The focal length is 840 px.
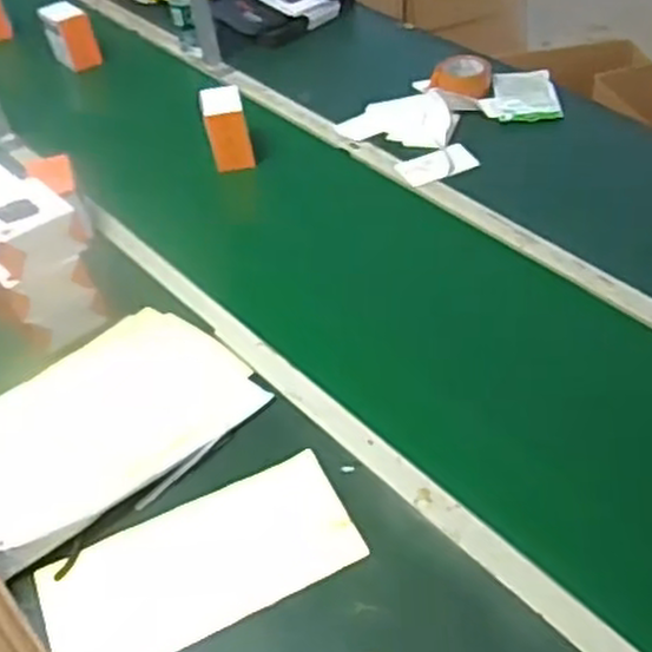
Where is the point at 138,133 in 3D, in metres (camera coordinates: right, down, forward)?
(-0.382, -0.408, 1.864)

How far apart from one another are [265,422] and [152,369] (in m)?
0.18

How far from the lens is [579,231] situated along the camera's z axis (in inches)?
49.40

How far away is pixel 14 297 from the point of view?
1.15 m

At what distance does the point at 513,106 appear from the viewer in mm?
1501

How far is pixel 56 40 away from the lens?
178.9 centimetres

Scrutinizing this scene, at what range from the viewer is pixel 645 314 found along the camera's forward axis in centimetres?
109.2

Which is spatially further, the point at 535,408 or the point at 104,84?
the point at 104,84

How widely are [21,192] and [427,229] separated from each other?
0.58 meters

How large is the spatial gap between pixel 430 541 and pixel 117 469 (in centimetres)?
36.3

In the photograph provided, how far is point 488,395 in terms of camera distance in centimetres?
128.1

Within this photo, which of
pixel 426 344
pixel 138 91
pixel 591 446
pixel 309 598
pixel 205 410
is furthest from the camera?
pixel 138 91

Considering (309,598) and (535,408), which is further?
(535,408)

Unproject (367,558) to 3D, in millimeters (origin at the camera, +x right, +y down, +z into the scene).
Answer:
(48, 246, 889)

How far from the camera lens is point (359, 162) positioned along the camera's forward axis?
4.763 feet

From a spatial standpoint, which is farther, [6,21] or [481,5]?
[481,5]

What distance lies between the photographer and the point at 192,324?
1167 millimetres

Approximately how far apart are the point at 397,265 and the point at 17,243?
56.7 centimetres

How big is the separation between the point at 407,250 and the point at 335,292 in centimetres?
16.2

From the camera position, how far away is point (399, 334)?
54.77 inches

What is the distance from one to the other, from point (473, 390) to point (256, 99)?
0.72 metres

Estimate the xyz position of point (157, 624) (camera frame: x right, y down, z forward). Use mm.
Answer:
(-206, 380, 1114)

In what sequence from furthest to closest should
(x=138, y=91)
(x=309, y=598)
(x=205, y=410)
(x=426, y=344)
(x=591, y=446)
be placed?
(x=138, y=91) > (x=426, y=344) > (x=591, y=446) > (x=205, y=410) > (x=309, y=598)
